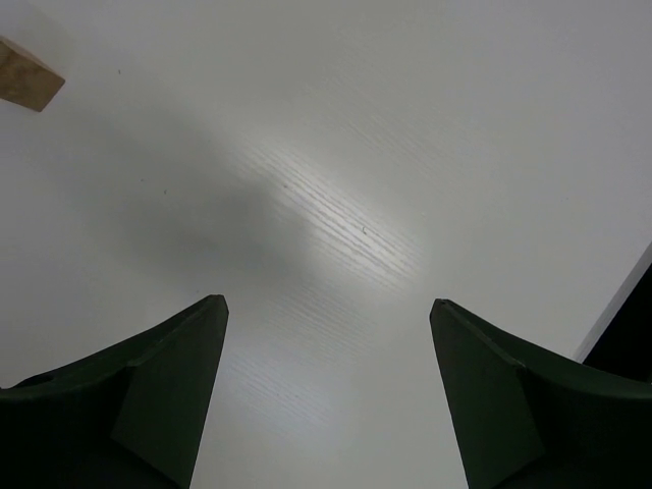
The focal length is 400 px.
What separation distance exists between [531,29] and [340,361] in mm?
327

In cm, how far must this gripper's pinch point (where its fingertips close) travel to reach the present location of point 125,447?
8.3

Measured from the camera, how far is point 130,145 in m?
0.30

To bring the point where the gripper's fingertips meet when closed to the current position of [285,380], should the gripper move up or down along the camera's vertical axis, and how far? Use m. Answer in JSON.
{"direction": "down", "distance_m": 0.091}

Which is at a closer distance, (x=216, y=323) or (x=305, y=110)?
(x=216, y=323)

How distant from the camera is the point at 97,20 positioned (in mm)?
282

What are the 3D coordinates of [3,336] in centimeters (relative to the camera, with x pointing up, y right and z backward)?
(-6.6, -25.1, -30.1)

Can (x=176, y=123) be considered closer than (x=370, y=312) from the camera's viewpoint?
Yes

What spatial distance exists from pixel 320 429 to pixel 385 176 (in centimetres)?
23.0

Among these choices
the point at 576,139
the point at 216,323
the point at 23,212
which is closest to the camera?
the point at 216,323

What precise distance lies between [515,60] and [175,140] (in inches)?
11.33

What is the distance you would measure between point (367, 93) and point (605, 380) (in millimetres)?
291

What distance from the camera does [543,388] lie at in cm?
7.0

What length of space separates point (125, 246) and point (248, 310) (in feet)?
0.35

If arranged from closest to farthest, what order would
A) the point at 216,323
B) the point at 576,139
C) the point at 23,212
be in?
1. the point at 216,323
2. the point at 23,212
3. the point at 576,139

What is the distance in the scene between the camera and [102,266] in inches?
12.05

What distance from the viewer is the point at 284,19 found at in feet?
0.99

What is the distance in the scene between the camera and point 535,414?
0.240 feet

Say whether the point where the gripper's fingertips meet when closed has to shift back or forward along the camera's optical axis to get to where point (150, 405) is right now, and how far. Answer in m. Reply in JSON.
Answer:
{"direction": "back", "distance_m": 0.061}

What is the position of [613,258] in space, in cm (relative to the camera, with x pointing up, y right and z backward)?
(-0.8, 27.1, -38.4)

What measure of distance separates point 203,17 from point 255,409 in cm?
31.4

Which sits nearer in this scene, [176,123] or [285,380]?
[176,123]

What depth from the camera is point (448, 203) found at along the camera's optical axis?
34.6 cm

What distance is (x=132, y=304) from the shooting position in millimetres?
314

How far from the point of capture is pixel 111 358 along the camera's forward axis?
0.09 metres

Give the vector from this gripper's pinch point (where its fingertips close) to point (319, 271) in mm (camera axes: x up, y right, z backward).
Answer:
(3, -9, -187)

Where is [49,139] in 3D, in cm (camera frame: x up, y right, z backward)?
(8.0, -20.6, -28.7)
